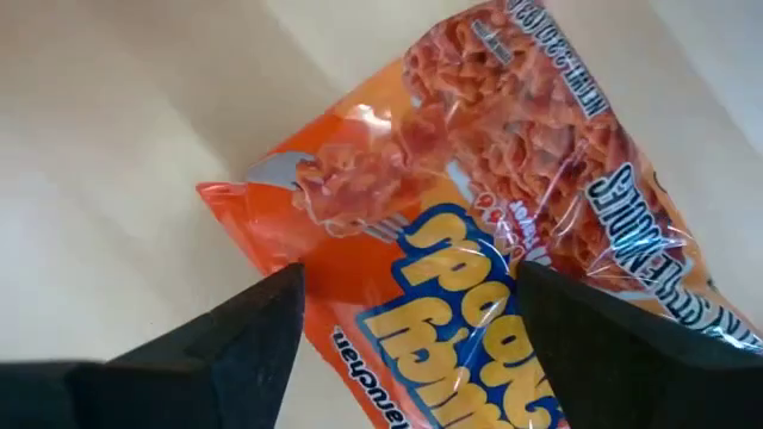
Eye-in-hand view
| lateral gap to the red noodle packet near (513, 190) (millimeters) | right by 25 |
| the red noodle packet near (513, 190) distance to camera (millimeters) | 104 |
